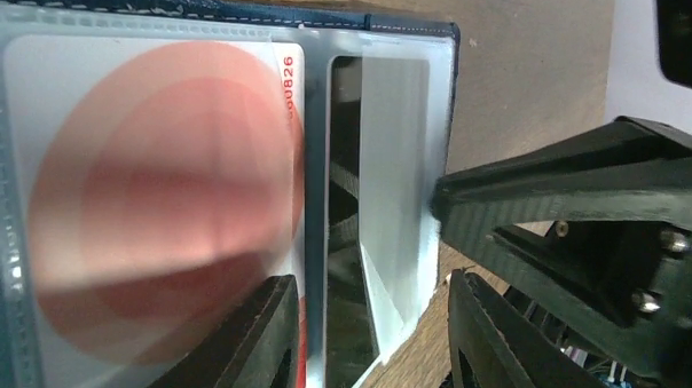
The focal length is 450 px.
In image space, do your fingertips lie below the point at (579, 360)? no
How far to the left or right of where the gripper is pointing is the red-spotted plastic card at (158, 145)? left: 1.4in
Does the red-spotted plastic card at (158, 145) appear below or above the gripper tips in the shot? above
